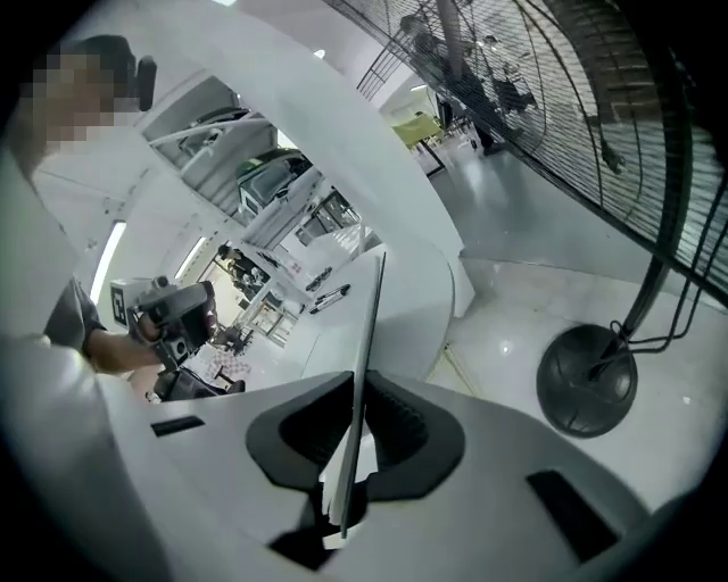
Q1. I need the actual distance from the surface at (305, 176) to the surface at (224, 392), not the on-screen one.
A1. Approx. 2025 mm.

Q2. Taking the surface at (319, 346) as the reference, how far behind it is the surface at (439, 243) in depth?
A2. Approx. 352 mm.

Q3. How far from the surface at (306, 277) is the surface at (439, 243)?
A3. Approx. 817 mm.

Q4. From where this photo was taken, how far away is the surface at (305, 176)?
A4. Approx. 674 mm.

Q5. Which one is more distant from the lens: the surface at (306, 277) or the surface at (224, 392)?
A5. The surface at (224, 392).

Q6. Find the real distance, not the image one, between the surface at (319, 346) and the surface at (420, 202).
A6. Approx. 633 mm.

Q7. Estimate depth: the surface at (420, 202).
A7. Approx. 636 mm.

